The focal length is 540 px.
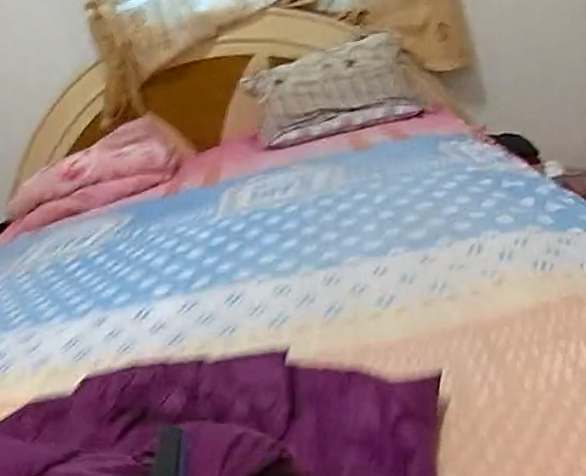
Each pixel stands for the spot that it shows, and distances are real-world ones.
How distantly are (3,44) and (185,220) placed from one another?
1.45 meters

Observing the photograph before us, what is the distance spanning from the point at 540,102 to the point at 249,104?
3.714ft

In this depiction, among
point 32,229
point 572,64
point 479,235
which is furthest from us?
point 572,64

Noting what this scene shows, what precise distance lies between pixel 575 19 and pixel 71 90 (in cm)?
200.9

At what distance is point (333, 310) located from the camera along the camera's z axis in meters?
0.64

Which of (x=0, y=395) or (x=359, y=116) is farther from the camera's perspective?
(x=359, y=116)

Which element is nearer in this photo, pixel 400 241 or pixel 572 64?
pixel 400 241

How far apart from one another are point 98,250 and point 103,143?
82.1 cm

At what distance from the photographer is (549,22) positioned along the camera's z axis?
70.12 inches

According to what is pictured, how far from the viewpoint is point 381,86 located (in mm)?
1714

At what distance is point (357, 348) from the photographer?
554 millimetres

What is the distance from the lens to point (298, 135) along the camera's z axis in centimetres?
167.5

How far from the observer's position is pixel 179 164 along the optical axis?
181.9cm

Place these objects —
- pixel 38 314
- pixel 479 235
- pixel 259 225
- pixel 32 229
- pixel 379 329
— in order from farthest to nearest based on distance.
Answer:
pixel 32 229 > pixel 259 225 > pixel 38 314 > pixel 479 235 > pixel 379 329

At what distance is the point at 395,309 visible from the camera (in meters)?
0.61

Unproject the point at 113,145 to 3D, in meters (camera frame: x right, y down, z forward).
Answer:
(-0.620, -0.336, 1.793)

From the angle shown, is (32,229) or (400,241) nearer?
(400,241)

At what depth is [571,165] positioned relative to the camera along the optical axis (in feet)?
6.40

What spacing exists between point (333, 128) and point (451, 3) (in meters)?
0.72

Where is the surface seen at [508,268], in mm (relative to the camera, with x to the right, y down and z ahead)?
(266, 30, 620)

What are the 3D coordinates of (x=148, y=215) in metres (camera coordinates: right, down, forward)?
(-0.370, -0.062, 1.344)

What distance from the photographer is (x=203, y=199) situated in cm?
134.1

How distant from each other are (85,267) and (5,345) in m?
0.30
